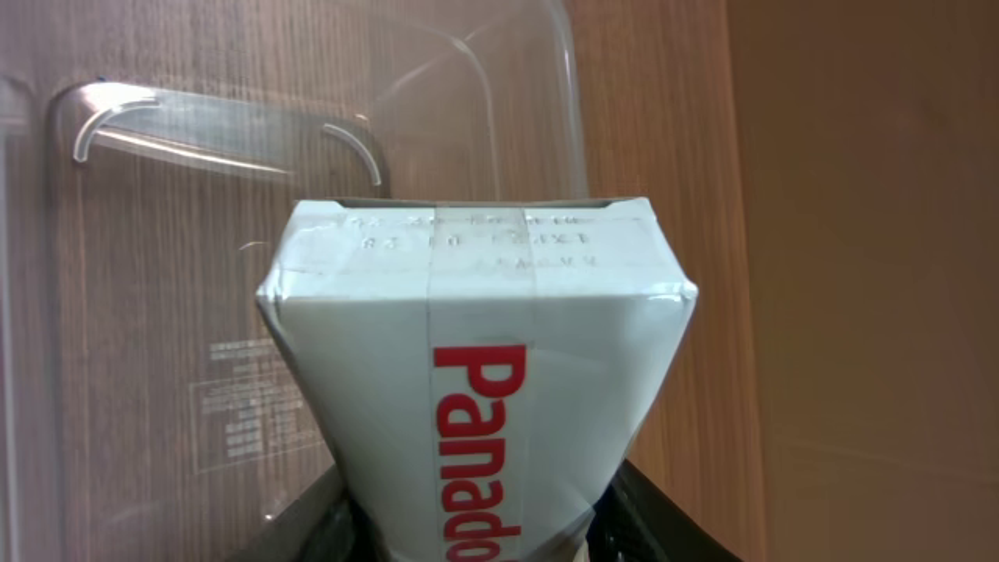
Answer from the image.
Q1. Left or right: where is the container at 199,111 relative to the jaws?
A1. Going by the photo, left.

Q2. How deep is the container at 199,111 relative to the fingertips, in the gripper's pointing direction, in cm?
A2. 11.1 cm ahead.

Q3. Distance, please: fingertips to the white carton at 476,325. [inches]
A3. approx 1.8 in

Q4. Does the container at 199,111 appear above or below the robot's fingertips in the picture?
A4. In the picture, the container at 199,111 is above the robot's fingertips.

